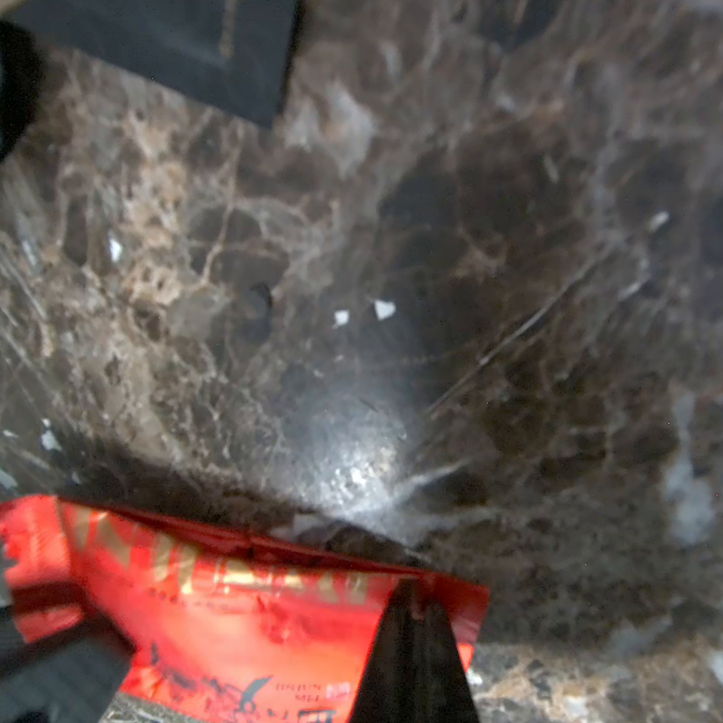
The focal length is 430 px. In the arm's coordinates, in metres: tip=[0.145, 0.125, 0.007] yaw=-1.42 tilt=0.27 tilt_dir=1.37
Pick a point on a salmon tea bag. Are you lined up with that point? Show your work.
Salmon tea bag: at (250, 616)
Where the gripper would land: (412, 609)
Gap right in the image ≈ -0.036 m
Gap up in the image ≈ -0.003 m
Image right, in the arm's axes = (cos(yaw), sin(yaw)) = (cos(-1.42), sin(-1.42)) = (0.150, -0.989)
Image up, in the arm's axes = (-sin(yaw), cos(yaw)) = (0.989, 0.150)
Move = gap right × image right + gap up × image up = -0.036 × (0.150, -0.989) + (-0.003) × (0.989, 0.150) = (-0.008, 0.035) m
Goal = tip + move = (0.145, 0.125) + (-0.008, 0.035) = (0.137, 0.160) m
Length of the move = √((-0.008)² + 0.035²) = 0.036 m
Lined up (within 0.02 m)? 0.036 ≥ 0.02, so no
